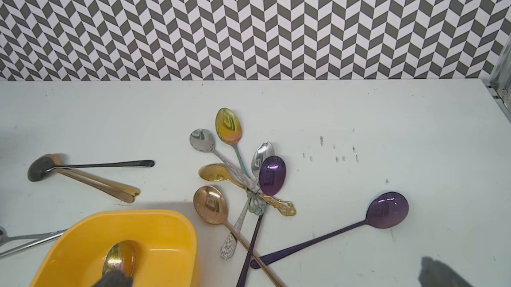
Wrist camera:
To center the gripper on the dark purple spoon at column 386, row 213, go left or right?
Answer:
right
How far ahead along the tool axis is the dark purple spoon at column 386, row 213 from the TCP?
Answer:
22.3 cm
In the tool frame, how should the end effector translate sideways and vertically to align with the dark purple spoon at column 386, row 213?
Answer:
right: 16.7 cm, down: 19.9 cm
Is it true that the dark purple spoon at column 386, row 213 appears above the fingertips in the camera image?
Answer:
yes
